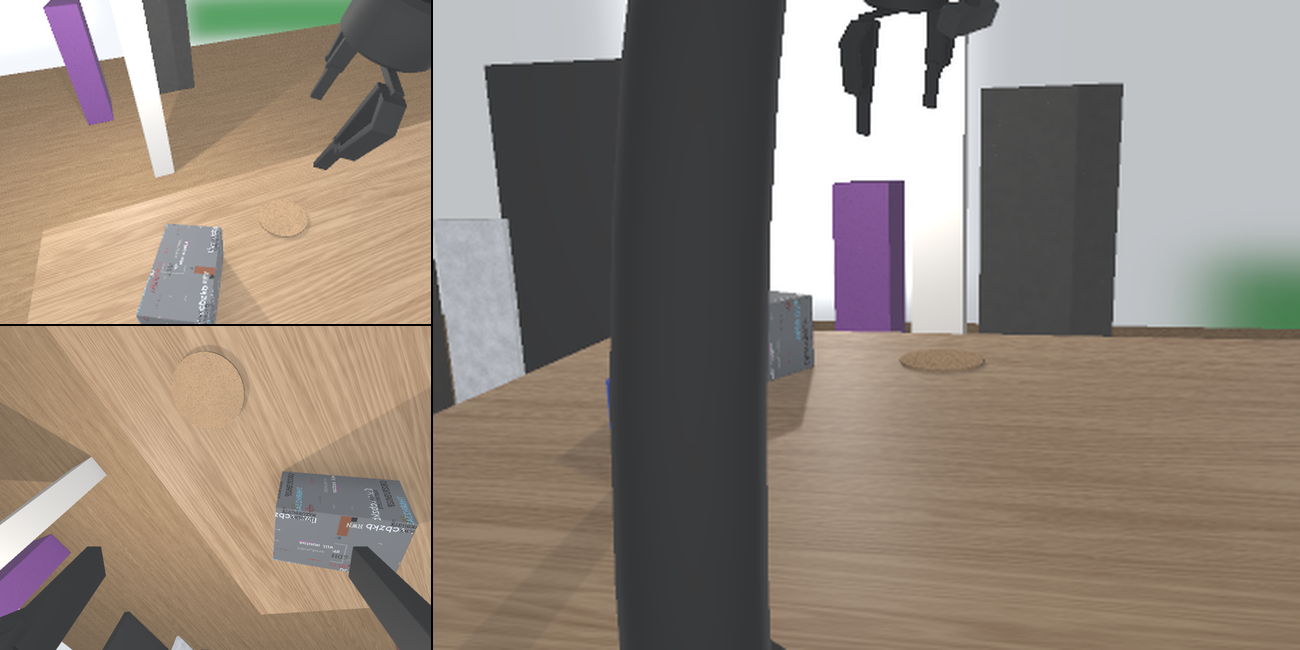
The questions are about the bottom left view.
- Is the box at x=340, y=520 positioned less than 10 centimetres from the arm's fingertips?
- nope
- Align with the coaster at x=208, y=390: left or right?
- left
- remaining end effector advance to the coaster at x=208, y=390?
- 28.3 centimetres
